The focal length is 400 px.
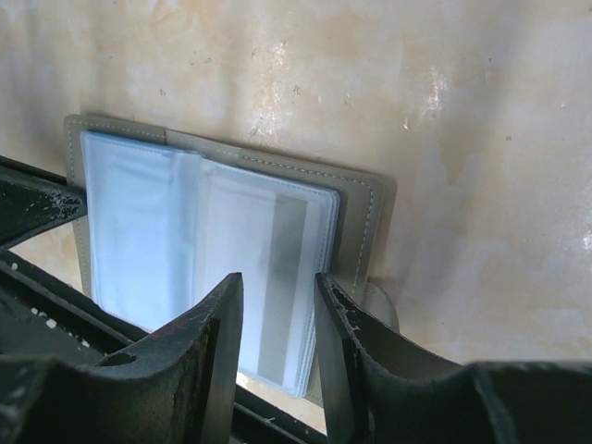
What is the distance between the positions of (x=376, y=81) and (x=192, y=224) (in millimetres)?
96

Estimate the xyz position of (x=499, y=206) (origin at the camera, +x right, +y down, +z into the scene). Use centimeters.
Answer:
(6.4, -0.5, 12.7)

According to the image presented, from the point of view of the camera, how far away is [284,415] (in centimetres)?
20.5

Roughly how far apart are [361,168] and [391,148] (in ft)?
0.043

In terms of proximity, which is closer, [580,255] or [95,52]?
[580,255]

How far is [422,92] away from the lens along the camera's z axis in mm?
128

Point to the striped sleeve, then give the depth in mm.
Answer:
(287, 245), 157 mm

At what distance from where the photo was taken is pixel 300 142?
0.497ft

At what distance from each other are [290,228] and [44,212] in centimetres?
12.8

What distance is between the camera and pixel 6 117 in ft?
0.758

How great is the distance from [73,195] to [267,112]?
0.381 feet

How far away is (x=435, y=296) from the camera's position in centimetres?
14.4

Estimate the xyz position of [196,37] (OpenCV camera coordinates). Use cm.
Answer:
(-4.0, -7.4, 15.9)

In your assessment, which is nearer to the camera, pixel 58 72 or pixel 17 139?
pixel 58 72

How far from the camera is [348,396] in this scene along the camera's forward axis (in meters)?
0.074

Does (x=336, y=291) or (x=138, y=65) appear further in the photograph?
(x=138, y=65)

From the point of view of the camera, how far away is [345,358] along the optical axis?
0.080 meters

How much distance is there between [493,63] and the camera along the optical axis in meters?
0.117
